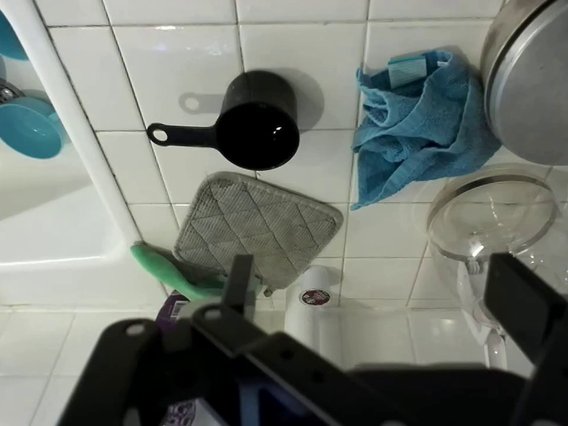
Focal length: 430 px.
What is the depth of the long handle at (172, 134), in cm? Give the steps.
Real span: about 6.5 cm
Endpoints: (146, 134), (215, 136)
Span in the image = sqrt((215 - 146)^2 + (136 - 134)^2) = 69 px
Distance from the camera = focal length * real span / span in the image = 430 * 6.5 / 69 = 40.5 cm
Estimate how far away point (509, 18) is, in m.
0.338
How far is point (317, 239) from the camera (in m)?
0.576
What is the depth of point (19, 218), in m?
0.716
